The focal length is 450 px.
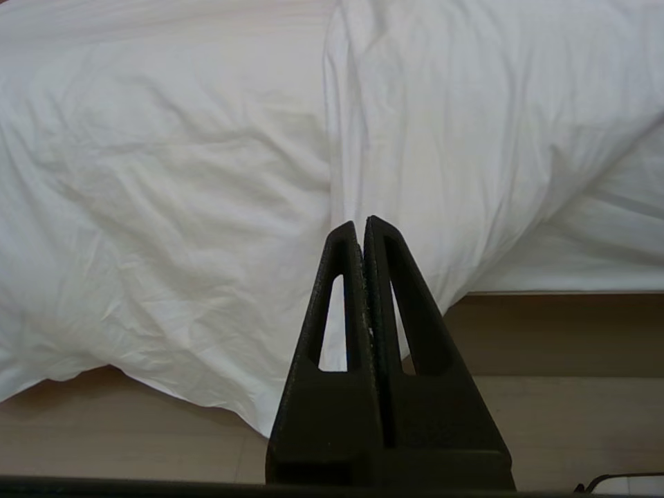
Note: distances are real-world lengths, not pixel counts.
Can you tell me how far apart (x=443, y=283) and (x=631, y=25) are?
0.910ft

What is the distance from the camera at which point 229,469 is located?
0.727m

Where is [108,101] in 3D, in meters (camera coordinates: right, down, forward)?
(-0.248, -0.164, 0.490)

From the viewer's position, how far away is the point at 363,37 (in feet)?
1.522

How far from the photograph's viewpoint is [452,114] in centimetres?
40.4

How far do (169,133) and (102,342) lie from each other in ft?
0.969

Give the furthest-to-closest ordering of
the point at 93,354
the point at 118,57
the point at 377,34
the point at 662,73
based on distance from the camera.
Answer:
the point at 93,354, the point at 118,57, the point at 377,34, the point at 662,73

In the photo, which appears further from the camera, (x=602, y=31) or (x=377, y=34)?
(x=377, y=34)

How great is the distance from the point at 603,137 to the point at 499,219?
0.367ft

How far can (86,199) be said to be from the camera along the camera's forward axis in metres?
0.508

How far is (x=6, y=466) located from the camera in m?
0.769

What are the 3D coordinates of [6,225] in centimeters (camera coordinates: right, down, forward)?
(-38.9, -2.8, 52.3)

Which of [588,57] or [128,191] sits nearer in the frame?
[588,57]

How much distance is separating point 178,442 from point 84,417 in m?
0.203

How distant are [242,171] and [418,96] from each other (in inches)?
7.49

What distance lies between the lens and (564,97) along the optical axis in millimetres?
391

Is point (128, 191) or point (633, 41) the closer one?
point (633, 41)

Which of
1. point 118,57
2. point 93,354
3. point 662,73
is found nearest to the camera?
point 662,73

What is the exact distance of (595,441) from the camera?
2.328 feet

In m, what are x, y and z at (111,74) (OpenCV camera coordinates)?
(-0.251, -0.198, 0.503)

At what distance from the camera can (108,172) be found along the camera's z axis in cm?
49.0

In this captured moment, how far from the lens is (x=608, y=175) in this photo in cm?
44.7

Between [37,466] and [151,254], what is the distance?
54.8 centimetres
